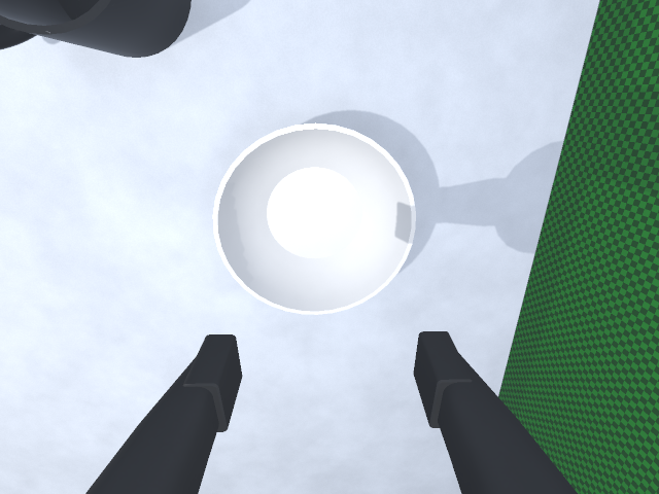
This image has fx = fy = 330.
Operator: Where along the depth axis is the point at (x=198, y=92), counting from the camera in mm? Answer in a sentence.
Robot: In camera coordinates, the point at (x=198, y=92) has a depth of 211 millimetres.
Operator: How far does the bowl at (x=314, y=218) lie from the point of view of this shot in mm? Answer in a sentence.
Robot: From the viewpoint of this photo, the bowl at (x=314, y=218) is 247 millimetres away.
Operator: Does the gap between the lens and the point at (x=396, y=28) exceed 110 millimetres? (yes/no)
Robot: yes
Operator: Range to the point at (x=0, y=241) in mm? Answer in a sentence.
Robot: The range from the camera to the point at (x=0, y=241) is 241 millimetres.
Operator: Give me the depth of the point at (x=558, y=192). Report lengths in mm. Answer in a sentence.
Robot: Measured from the camera, the point at (x=558, y=192) is 683 millimetres away.
Operator: Between the point at (x=318, y=321) and the point at (x=264, y=184), which is further from where the shot was taken? Answer in a sentence.
Robot: Of the point at (x=264, y=184) and the point at (x=318, y=321), the one with the larger depth is the point at (x=318, y=321).
Operator: Give me the range from the camera to the point at (x=427, y=112). Report lengths in mm. Answer in a sentence.
Robot: From the viewpoint of this photo, the point at (x=427, y=112) is 227 millimetres away.
